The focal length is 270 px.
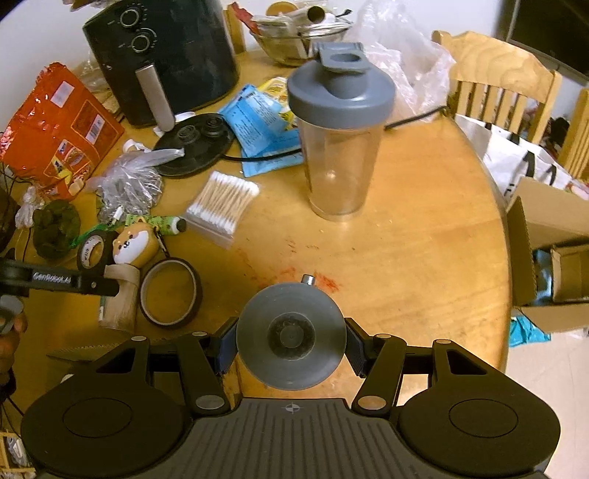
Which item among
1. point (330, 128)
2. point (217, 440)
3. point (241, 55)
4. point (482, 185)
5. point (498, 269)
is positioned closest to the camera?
point (217, 440)

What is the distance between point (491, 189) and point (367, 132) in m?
0.274

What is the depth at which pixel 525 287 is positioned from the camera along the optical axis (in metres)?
0.300

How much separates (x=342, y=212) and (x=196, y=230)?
18.2cm

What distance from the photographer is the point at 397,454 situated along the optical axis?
0.039m

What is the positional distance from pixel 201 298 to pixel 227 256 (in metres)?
0.058

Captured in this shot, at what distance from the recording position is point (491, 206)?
31.4cm

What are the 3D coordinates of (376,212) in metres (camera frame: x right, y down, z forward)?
(0.103, -0.055, 0.327)

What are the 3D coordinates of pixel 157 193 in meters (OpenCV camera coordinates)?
(-0.200, -0.095, 0.367)

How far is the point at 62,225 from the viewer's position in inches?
13.45

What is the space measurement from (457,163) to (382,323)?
0.272 meters

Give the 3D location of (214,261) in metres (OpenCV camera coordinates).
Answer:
(-0.094, 0.005, 0.321)

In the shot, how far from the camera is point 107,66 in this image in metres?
0.321

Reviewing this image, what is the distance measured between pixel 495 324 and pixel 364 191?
0.722 feet

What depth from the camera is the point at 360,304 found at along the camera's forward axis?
0.928 ft

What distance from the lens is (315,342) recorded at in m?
0.114

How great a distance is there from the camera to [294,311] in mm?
116

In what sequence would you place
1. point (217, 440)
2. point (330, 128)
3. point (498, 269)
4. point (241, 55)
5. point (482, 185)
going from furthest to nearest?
point (241, 55)
point (482, 185)
point (498, 269)
point (330, 128)
point (217, 440)

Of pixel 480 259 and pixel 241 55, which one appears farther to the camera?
pixel 241 55

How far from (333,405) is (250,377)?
23.2cm

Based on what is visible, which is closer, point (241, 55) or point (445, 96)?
point (445, 96)

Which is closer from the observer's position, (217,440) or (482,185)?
(217,440)

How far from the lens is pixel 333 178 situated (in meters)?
0.257
